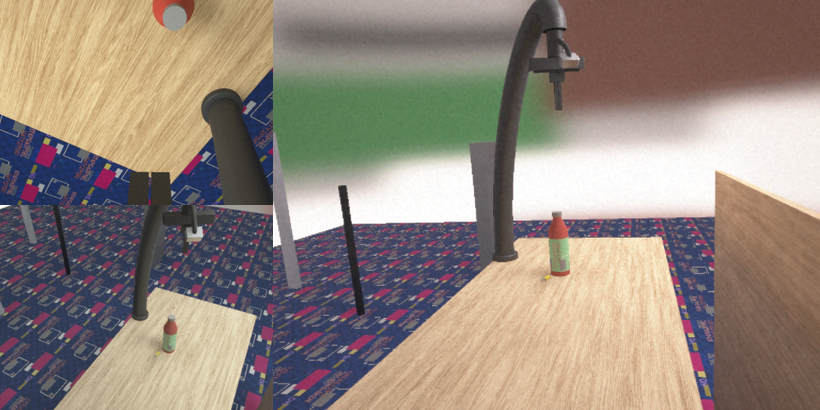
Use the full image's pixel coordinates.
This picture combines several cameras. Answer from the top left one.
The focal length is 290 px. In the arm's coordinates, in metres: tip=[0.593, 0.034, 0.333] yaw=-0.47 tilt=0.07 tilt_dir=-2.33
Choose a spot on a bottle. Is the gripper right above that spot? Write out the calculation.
Bottle: at (173, 0)
Spot straight below the gripper: (157, 5)
Error right in the image ≈ 0.021 m
Error up in the image ≈ 0.010 m
Image right, in the arm's axes = (cos(yaw), sin(yaw)) = (cos(-0.47), sin(-0.47)) = (0.892, -0.453)
Image up, in the arm's axes = (-sin(yaw), cos(yaw)) = (0.453, 0.892)
Move = error right × image right + error up × image up = 0.021 × (0.892, -0.453) + 0.010 × (0.453, 0.892) = (0.023, -0.001) m
Target = tip + move = (0.593, 0.034) + (0.023, -0.001) = (0.616, 0.033) m
Distance to move = √(0.023² + (-0.001)²) = 0.023 m
Lined up (within 0.02 m)? 0.023 ≥ 0.02, so no
